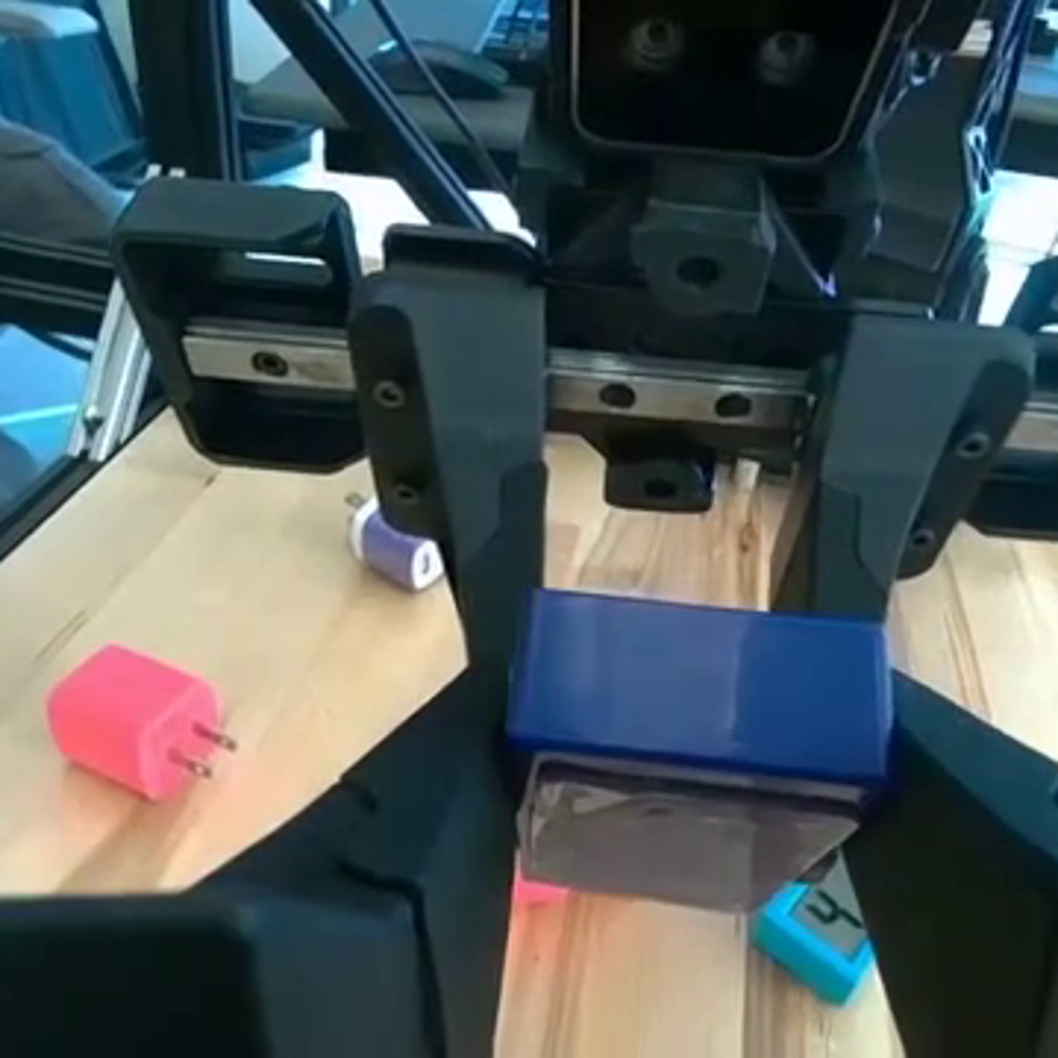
### width of the pink charger located at column 130, row 706? Roughly is fine.
5 cm

